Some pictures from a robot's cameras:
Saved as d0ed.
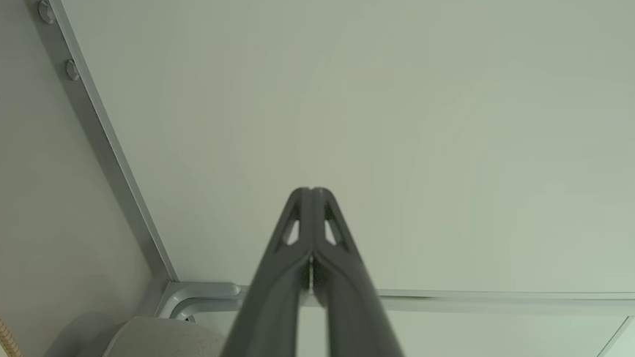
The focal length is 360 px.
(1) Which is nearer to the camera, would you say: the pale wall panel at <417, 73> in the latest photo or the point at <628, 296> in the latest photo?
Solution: the pale wall panel at <417, 73> in the latest photo
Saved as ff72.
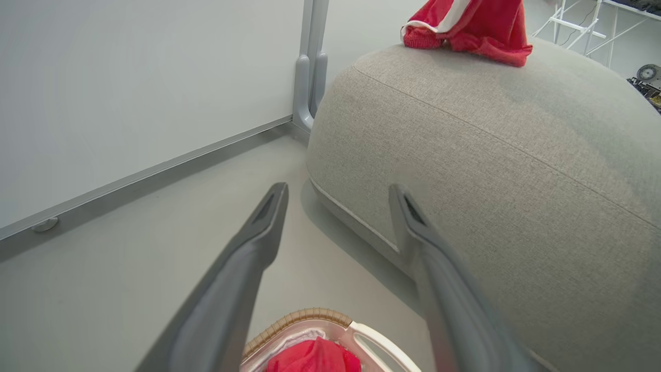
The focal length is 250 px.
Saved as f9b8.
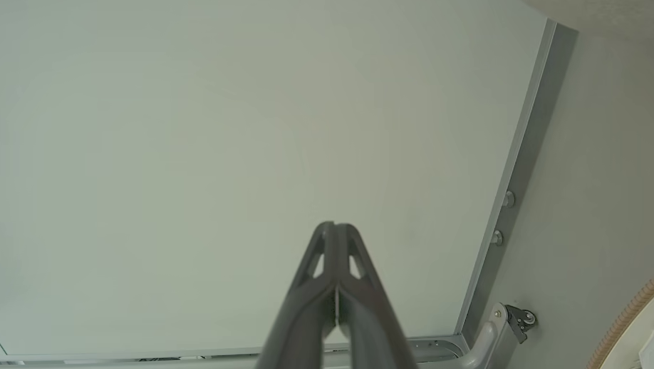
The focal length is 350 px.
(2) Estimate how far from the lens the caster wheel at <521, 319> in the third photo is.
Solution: 69.4 cm
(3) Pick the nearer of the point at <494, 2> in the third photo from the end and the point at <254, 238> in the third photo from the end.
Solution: the point at <494, 2> in the third photo from the end
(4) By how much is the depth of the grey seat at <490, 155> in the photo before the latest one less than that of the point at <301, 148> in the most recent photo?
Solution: 37.6 cm
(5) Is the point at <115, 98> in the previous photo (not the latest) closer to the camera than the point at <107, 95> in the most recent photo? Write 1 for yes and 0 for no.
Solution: 1
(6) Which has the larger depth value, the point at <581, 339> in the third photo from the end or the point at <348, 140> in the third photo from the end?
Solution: the point at <581, 339> in the third photo from the end
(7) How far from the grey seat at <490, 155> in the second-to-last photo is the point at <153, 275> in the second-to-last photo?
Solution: 51.7 cm
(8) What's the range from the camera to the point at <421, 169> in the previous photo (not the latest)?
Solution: 31.1 cm
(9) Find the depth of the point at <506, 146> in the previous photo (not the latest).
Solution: 26.9 cm
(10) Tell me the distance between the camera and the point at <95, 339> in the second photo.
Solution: 31.9 cm
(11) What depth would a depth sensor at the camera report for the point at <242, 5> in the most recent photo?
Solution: 54.1 cm
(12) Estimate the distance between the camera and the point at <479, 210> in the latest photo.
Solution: 74.1 cm
